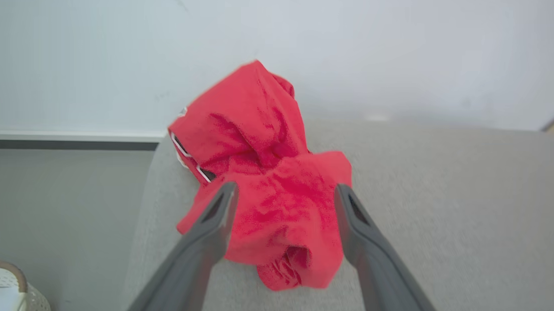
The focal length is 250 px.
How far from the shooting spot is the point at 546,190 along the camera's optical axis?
0.36m

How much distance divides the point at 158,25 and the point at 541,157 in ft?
2.57

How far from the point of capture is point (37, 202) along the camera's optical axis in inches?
24.79

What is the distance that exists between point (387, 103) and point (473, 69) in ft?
0.70

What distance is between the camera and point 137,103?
25.17 inches

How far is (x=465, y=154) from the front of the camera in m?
0.41

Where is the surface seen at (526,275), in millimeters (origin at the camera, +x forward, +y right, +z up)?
(257, 299, -143)

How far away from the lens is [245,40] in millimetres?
539

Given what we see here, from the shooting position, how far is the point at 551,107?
68.7 centimetres

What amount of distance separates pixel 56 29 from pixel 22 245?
0.49 m

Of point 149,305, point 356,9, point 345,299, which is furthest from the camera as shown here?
point 356,9

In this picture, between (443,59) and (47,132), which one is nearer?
(443,59)

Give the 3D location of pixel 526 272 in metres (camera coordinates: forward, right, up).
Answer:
(0.260, 0.302, -0.141)

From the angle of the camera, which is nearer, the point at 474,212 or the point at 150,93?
the point at 474,212

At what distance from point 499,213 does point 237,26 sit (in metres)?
0.56

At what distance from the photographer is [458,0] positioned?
484 millimetres

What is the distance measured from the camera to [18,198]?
0.63 m
